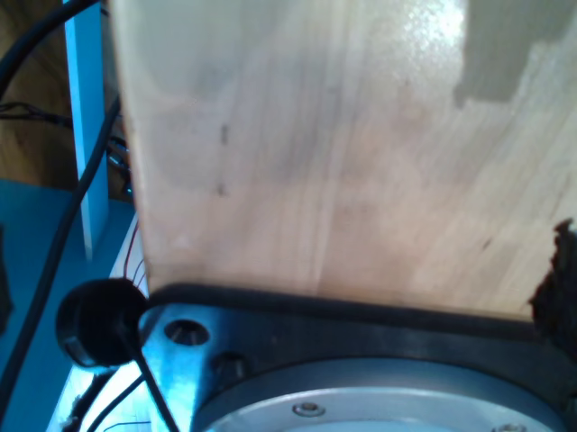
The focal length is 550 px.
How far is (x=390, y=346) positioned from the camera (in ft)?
0.468

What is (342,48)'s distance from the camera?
94 millimetres

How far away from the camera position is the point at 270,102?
0.334ft

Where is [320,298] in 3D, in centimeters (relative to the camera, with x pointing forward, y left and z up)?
(14.1, -0.9, -2.0)

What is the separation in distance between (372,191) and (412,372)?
0.050m

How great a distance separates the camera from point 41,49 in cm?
109.8

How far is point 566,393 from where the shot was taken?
155mm

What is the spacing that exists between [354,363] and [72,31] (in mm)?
1024

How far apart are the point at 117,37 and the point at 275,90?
2.9cm

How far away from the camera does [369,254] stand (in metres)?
0.128

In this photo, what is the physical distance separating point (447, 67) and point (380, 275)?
0.181 ft

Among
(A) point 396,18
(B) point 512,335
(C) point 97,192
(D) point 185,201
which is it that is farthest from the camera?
(C) point 97,192

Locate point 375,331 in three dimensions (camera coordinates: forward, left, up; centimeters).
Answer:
(14.0, -2.3, -2.9)

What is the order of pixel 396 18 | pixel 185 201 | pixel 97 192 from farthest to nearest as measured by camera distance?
pixel 97 192 → pixel 185 201 → pixel 396 18

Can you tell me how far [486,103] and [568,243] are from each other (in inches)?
1.75

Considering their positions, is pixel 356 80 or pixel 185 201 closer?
pixel 356 80

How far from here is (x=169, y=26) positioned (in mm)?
93

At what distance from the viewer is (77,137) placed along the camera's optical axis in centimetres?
111.7

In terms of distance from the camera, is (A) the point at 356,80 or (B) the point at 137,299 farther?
(B) the point at 137,299

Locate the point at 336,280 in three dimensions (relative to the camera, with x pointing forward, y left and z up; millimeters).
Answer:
(136, -12, -15)

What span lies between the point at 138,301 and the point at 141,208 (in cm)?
4.3

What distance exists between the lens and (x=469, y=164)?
0.109m

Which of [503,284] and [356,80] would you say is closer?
[356,80]
